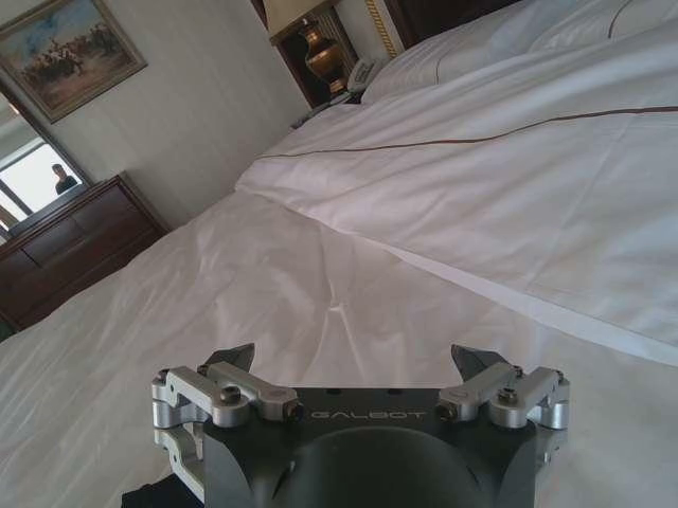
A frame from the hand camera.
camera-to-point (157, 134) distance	3.1 meters
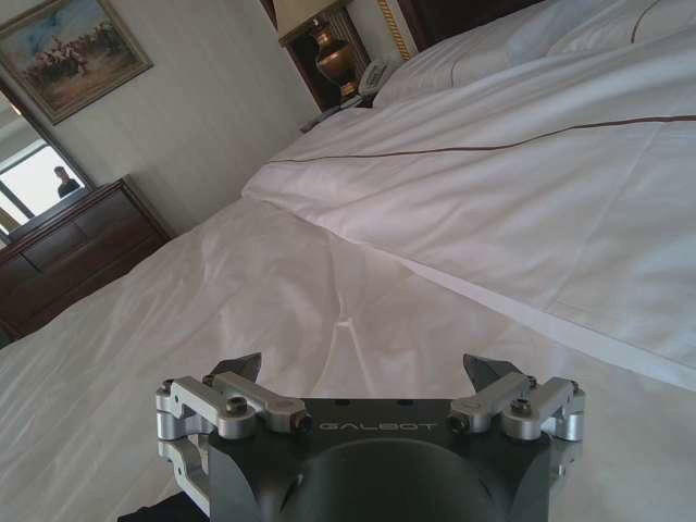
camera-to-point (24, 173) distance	2.9 meters
